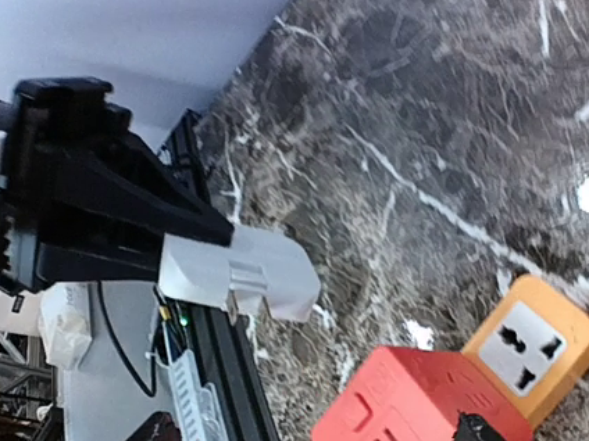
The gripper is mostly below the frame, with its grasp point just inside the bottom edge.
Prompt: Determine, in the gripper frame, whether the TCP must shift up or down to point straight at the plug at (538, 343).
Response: Move down.

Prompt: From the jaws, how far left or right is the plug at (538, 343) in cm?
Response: My estimate is 10 cm to the right.

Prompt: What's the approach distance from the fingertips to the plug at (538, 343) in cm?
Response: 8 cm ahead.

